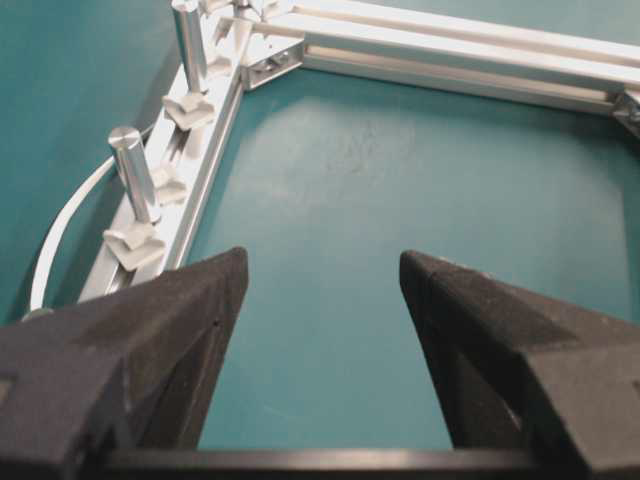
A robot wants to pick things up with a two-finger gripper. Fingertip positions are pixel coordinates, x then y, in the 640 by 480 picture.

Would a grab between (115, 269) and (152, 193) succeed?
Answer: No

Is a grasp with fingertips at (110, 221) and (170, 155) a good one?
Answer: Yes

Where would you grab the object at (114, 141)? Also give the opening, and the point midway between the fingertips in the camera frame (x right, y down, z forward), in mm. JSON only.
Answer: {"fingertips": [[86, 168], [191, 200]], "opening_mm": 49, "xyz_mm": [-72, -22, 270]}

